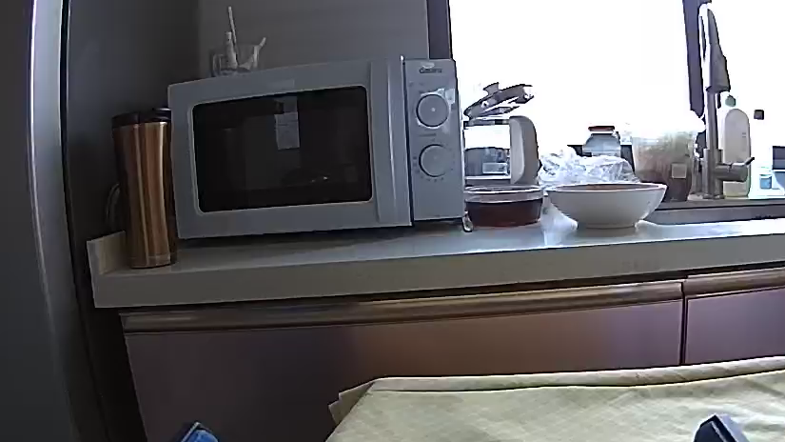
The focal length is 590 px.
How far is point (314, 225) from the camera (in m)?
0.834
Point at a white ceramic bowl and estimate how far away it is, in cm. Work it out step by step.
Position in the image: (607, 204)
Opposite edges: (556, 208), (659, 204)
Size in pixels = √((659 − 556)² + (208 − 204)²) = 103 px
Physical size ≈ 15.4 cm
Depth = focal length × physical size ÷ size in pixels = 590 × 15.4 ÷ 103 = 88.2 cm
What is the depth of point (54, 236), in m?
0.572
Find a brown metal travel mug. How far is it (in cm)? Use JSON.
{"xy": [147, 190], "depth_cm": 67.3}
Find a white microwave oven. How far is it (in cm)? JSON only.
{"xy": [304, 156], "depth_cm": 82.6}
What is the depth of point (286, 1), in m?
1.132
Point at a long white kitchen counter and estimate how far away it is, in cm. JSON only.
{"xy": [353, 255], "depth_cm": 69.8}
